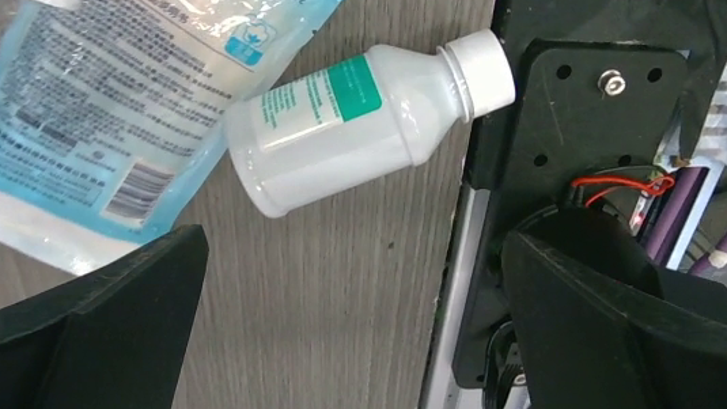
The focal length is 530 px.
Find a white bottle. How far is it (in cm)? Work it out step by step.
Position in the image: (367, 117)
Endpoints: (234, 165), (507, 64)
Span in pixels = sqrt((507 - 234)^2 + (165 - 64)^2) = 291 px
Physical span ≈ 9.9 cm
Distance = focal length * physical span / span in pixels = 530 * 9.9 / 291 = 18.0 cm
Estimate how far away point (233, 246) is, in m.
0.247
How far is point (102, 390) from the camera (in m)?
0.090
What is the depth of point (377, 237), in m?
0.254
